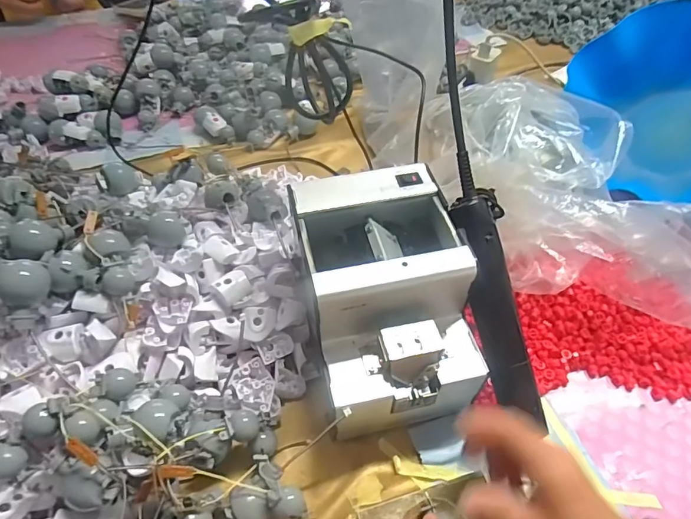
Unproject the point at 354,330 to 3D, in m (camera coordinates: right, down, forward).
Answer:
(0.007, 0.059, 0.382)

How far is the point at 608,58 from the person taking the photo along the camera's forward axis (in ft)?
1.96

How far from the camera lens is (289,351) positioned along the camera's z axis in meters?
0.43

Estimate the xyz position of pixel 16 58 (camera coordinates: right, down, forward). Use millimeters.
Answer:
(-676, -412, 944)

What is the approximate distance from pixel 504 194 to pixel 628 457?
260 millimetres

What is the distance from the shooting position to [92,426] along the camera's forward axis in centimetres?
32.8

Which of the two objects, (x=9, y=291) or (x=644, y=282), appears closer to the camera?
(x=9, y=291)

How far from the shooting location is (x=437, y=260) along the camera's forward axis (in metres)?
0.35

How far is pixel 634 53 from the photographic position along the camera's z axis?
0.59 metres

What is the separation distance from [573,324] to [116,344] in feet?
1.41

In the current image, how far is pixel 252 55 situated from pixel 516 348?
658mm

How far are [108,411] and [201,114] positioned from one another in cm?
48.8

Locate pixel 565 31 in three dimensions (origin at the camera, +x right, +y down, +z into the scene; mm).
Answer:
(457, -473, 955)

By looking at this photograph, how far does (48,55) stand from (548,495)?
45.01 inches

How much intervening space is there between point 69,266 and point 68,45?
2.707 ft

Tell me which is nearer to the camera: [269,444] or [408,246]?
[269,444]

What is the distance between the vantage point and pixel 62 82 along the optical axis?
2.341ft

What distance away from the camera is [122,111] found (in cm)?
74.3

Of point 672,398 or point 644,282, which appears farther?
point 644,282

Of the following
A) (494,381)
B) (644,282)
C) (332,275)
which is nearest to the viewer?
(332,275)

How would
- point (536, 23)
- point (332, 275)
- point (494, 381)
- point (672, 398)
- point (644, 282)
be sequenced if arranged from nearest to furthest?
point (332, 275) → point (494, 381) → point (672, 398) → point (644, 282) → point (536, 23)

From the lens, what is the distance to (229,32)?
2.758ft

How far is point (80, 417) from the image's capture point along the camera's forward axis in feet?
1.07
